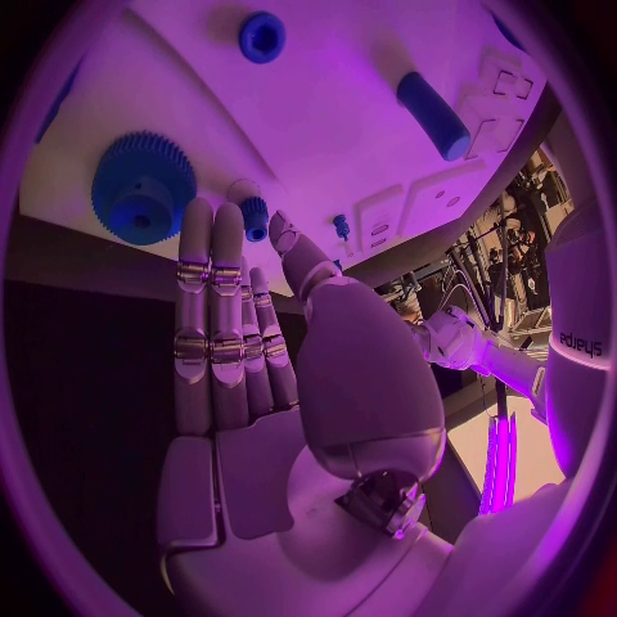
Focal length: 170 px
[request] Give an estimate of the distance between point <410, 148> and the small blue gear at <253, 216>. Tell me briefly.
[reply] About 129 millimeters apart.
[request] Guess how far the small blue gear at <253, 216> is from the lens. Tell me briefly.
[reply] Close to 104 millimeters.
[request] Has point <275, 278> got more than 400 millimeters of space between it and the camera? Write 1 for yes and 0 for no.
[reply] 0
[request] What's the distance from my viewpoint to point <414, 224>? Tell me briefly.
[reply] Maybe 209 millimeters.
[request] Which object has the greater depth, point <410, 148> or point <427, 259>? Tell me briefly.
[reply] Point <427, 259>, by depth.
